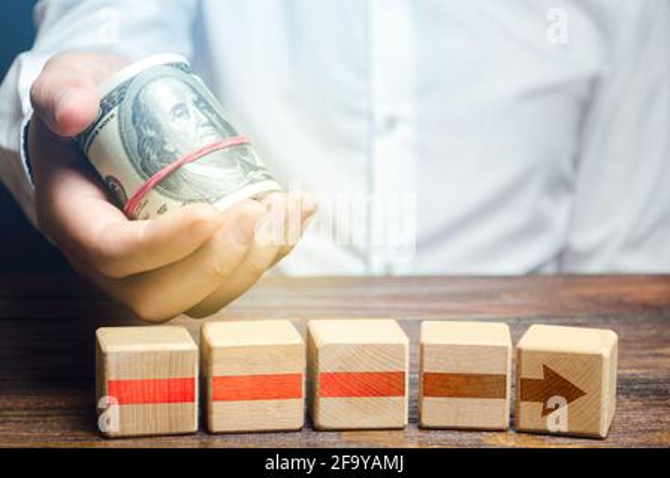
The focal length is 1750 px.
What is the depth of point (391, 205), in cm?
111.3
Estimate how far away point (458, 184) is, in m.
1.115
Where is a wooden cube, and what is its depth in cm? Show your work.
Pixel: (566, 381)
Edges: (561, 433), (572, 327)
Size in pixels = √((572 - 561)² + (433 - 327)²) = 107 px
Real size ≈ 4.3 cm
Distance from the camera = focal length · real size / size in pixels = 1750 · 4.3 / 107 = 70.3 cm
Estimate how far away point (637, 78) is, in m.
1.116
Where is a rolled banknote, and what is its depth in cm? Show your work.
Pixel: (169, 142)
Edges: (100, 97), (256, 194)
Size in pixels = √((256 - 100)² + (194 - 97)²) = 184 px
Real size ≈ 7.9 cm
Distance from the camera = focal length · real size / size in pixels = 1750 · 7.9 / 184 = 75.1 cm
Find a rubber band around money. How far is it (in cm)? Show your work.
Pixel: (177, 166)
Edges: (123, 208), (243, 136)
Size in pixels = √((243 - 123)² + (208 - 136)²) = 140 px
Real size ≈ 6.0 cm
Distance from the camera = focal length · real size / size in pixels = 1750 · 6.0 / 140 = 75.0 cm
